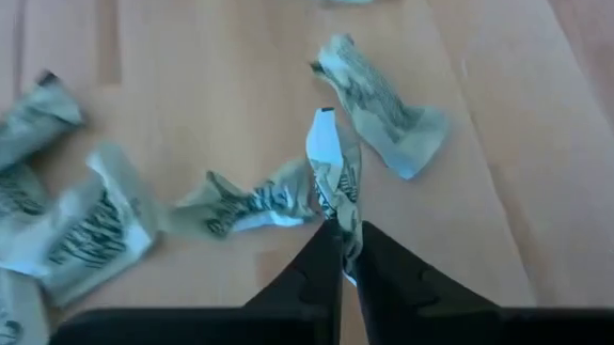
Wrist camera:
- Could you estimate how far pixel (238, 204) is from the camera in centimeters? Number only.
= 11.4
- Could you estimate how far pixel (569, 59) is from the camera in centimeters? Number only.
= 12.9
- Could you estimate how far pixel (375, 121) is from the camera in centimeters? Number only.
= 12.0
- Could you estimate how far pixel (87, 299) is from the camera in centimeters? Number only.
= 12.0
- Could you estimate how far pixel (496, 241) is from the camera in centimeters? Number only.
= 11.3
- Could you estimate how far pixel (329, 53) is from the camera in centimeters? Number only.
= 12.7
- how far away is pixel (404, 176) from the camera in this shot
Report lengths in centimeters. Number only.
= 11.9
